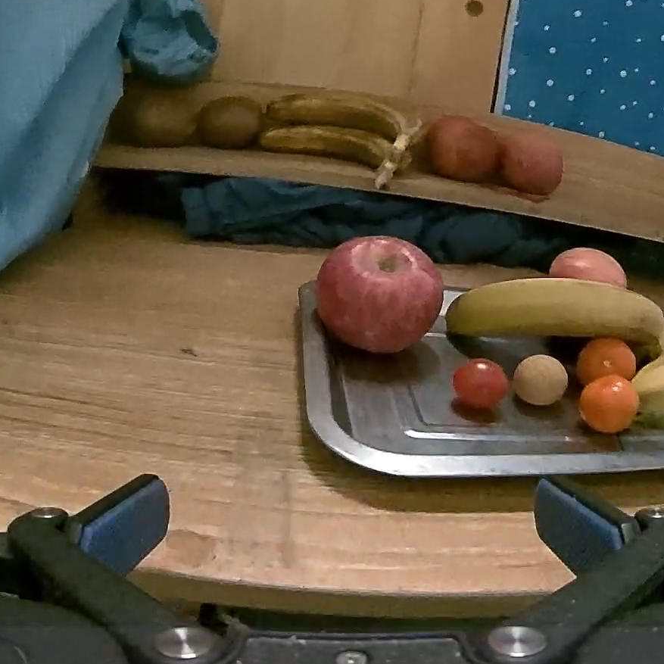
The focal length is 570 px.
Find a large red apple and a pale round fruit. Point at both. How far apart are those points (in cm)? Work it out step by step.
Large red apple: pixel (380, 293), depth: about 27.4 cm
Pale round fruit: pixel (540, 380), depth: about 26.7 cm
Gap in the image plane: about 8.9 cm
Depth gap = 27.4 - 26.7 = 0.7 cm
Straight-line distance = sqrt(gap in the image plane^2 + depth gap^2) = sqrt(8.9^2 + 0.7^2) = 8.9 cm
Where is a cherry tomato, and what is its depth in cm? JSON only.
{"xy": [480, 382], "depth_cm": 25.7}
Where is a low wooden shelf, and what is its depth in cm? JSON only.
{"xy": [649, 201], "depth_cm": 56.8}
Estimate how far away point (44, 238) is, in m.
0.380
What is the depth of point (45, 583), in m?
0.076
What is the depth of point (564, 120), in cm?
55.7
